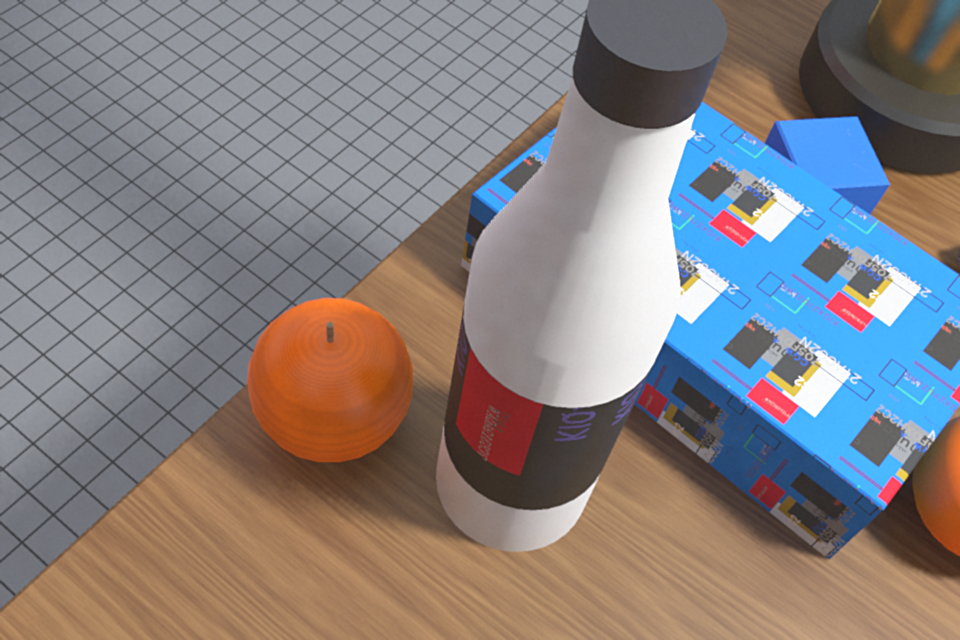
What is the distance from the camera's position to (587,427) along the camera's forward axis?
31.5 cm

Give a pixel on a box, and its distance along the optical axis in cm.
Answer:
(789, 333), 40.3 cm

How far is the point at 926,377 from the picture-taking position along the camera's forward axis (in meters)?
0.40

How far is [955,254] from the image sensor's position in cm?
50.2

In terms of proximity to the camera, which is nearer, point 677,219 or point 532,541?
point 532,541

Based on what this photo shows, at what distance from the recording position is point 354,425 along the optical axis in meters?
0.37

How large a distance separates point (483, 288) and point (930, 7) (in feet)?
1.02

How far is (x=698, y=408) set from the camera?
0.41 meters

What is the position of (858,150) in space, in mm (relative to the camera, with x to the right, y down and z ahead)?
(171, -76, 475)

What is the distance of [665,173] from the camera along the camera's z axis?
0.24 m

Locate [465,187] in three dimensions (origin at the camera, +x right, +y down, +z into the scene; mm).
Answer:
(-7, -62, 492)

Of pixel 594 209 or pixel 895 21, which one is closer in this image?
pixel 594 209

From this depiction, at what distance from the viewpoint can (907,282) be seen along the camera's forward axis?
42.3cm

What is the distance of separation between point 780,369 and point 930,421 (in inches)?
2.25

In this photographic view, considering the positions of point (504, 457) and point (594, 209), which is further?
point (504, 457)

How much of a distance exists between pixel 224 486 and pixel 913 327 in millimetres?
273

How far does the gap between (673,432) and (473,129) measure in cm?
97.3

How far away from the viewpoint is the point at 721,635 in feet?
1.27
